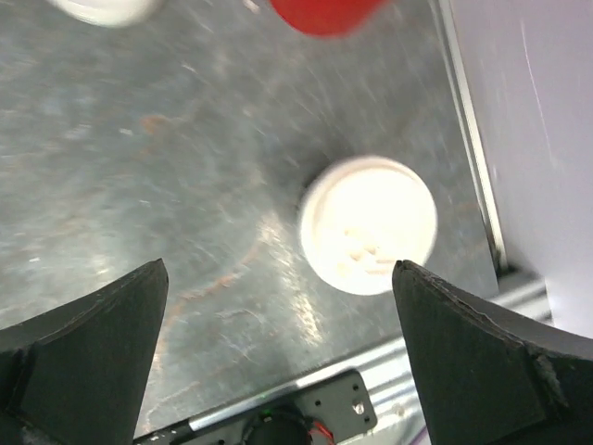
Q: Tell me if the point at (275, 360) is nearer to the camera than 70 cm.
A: yes
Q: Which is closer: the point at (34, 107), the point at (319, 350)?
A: the point at (34, 107)
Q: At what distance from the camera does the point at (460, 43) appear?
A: 36.1 cm
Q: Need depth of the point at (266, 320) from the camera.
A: 37.5 cm
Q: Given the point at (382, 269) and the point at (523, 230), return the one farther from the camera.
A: the point at (523, 230)
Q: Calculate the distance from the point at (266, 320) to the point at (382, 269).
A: 15.7 cm
